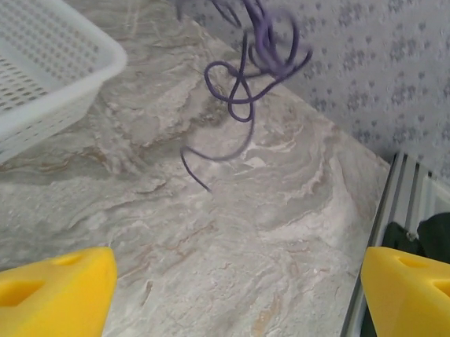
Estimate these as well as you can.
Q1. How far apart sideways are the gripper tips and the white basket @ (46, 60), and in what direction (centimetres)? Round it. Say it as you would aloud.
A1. Twenty-five centimetres left.

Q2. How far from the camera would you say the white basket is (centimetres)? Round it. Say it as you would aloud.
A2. Forty centimetres.

